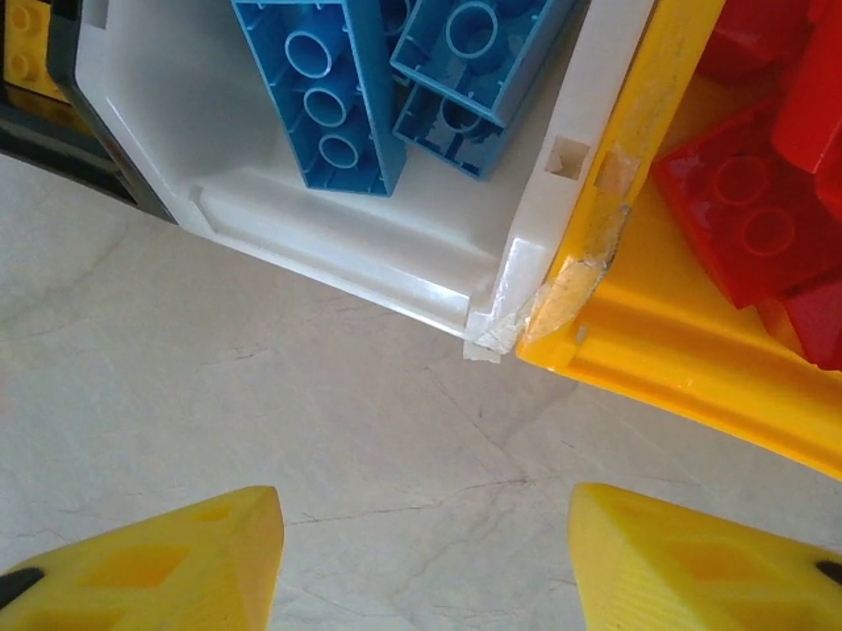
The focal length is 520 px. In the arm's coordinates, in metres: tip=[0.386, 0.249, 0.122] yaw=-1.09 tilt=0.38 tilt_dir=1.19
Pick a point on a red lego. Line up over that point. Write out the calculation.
Red lego: at (761, 233)
Where the gripper would land: (492, 362)
Offset right in the picture ~ 0.075 m
Offset up in the picture ~ 0.048 m
Picture right, in the arm's axes = (cos(yaw), sin(yaw)) = (cos(-1.09), sin(-1.09)) = (0.462, -0.887)
Picture up, in the arm's axes = (-sin(yaw), cos(yaw)) = (0.887, 0.462)
Move = offset right * picture right + offset up * picture up = 0.075 * (0.462, -0.887) + 0.048 * (0.887, 0.462) = (0.077, -0.044) m
Target = tip + move = (0.386, 0.249) + (0.077, -0.044) = (0.463, 0.205) m
Length of the move = sqrt(0.077**2 + (-0.044)**2) = 0.089 m
Lined up to begin with (within 0.02 m)? 0.089 >= 0.02, so no
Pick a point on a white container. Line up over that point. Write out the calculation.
White container: at (451, 253)
Where the gripper would land: (492, 362)
Offset right in the picture ~ -0.008 m
Offset up in the picture ~ 0.043 m
Picture right, in the arm's axes = (cos(yaw), sin(yaw)) = (cos(-1.09), sin(-1.09)) = (0.462, -0.887)
Picture up, in the arm's axes = (-sin(yaw), cos(yaw)) = (0.887, 0.462)
Move = offset right * picture right + offset up * picture up = -0.008 * (0.462, -0.887) + 0.043 * (0.887, 0.462) = (0.034, 0.027) m
Target = tip + move = (0.386, 0.249) + (0.034, 0.027) = (0.420, 0.276) m
Length of the move = sqrt(0.034**2 + 0.027**2) = 0.043 m
Lined up to begin with (within 0.02 m)? 0.043 >= 0.02, so no
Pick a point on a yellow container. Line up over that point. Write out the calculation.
Yellow container: at (633, 321)
Where the gripper would land: (492, 362)
Offset right in the picture ~ 0.043 m
Offset up in the picture ~ 0.024 m
Picture right, in the arm's axes = (cos(yaw), sin(yaw)) = (cos(-1.09), sin(-1.09)) = (0.462, -0.887)
Picture up, in the arm's axes = (-sin(yaw), cos(yaw)) = (0.887, 0.462)
Move = offset right * picture right + offset up * picture up = 0.043 * (0.462, -0.887) + 0.024 * (0.887, 0.462) = (0.041, -0.027) m
Target = tip + move = (0.386, 0.249) + (0.041, -0.027) = (0.427, 0.222) m
Length of the move = sqrt(0.041**2 + (-0.027)**2) = 0.049 m
Lined up to begin with (within 0.02 m)? 0.049 >= 0.02, so no
